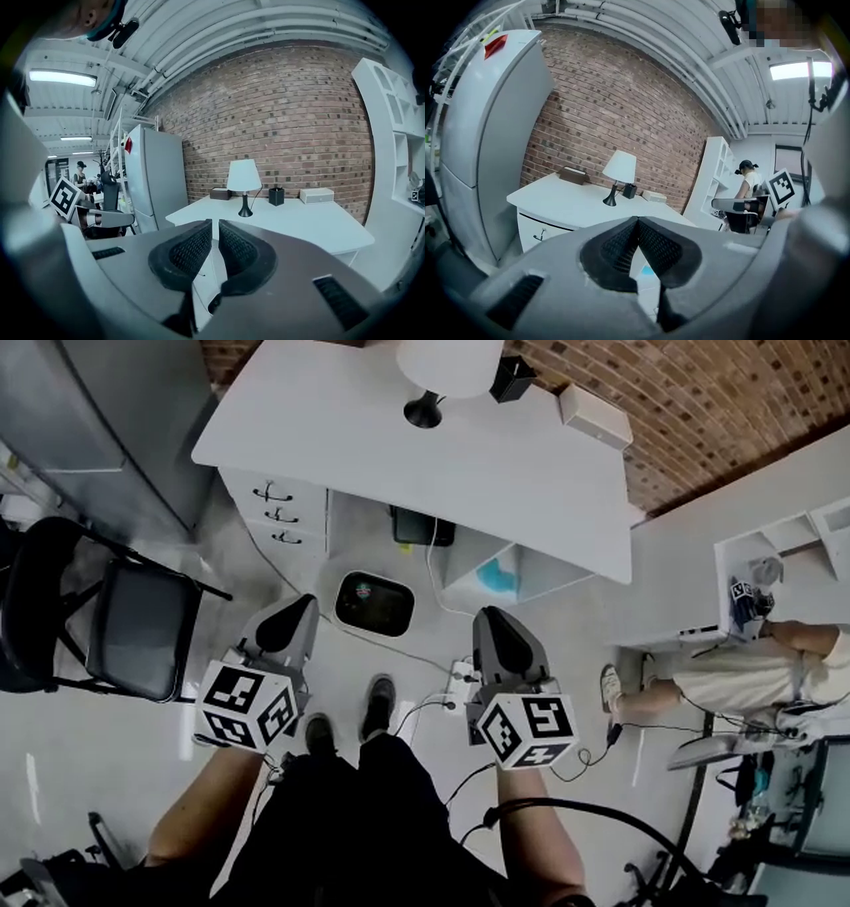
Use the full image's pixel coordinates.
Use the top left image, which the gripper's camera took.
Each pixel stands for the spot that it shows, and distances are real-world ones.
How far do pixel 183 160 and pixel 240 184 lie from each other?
985 millimetres

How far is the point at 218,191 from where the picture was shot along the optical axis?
0.966 m

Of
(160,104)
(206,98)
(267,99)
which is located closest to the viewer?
(267,99)

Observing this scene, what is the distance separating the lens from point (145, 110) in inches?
73.37

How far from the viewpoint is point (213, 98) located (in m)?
1.029

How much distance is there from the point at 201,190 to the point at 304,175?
42.88 inches

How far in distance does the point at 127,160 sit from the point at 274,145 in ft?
4.966

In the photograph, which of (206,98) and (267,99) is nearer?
(267,99)

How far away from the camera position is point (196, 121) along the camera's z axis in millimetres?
1171

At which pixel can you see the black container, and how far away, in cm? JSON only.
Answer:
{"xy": [277, 195], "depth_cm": 65.3}

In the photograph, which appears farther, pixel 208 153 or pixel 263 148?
pixel 208 153

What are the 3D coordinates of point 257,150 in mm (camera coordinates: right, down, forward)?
(408, -178, 868)

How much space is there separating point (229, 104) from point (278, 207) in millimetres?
1079

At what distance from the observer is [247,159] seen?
549 millimetres

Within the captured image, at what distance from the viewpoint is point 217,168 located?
1096mm

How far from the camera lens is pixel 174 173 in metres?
1.104

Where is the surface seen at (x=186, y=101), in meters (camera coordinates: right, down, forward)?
(-0.388, -0.983, 1.233)

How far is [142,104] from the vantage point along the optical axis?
1.626 meters
